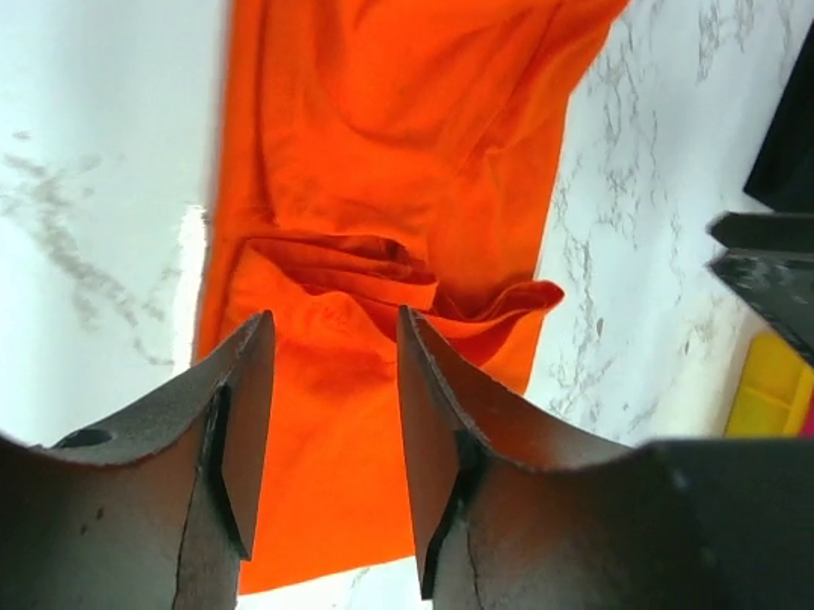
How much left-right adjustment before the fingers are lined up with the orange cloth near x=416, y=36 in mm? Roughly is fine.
right: 37

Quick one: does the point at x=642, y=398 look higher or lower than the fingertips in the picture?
lower

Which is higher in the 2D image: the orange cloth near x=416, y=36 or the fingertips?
the orange cloth near x=416, y=36

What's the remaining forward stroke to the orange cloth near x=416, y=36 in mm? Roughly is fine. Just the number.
167

